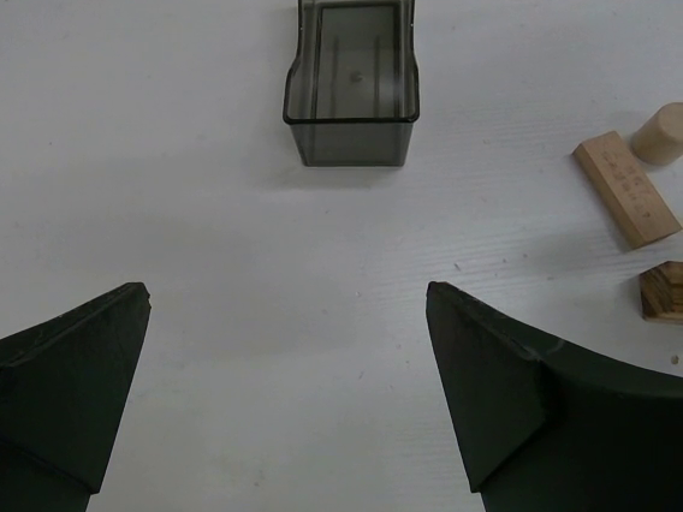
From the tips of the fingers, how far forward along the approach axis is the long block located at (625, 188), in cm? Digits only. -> 12.7
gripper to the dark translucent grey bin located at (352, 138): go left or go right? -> right
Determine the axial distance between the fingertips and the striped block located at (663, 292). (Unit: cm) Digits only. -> 5.9
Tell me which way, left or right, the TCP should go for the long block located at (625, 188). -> right
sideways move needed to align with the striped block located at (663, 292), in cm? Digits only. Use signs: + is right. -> +20.8
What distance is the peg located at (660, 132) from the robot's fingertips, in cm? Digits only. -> 27.7
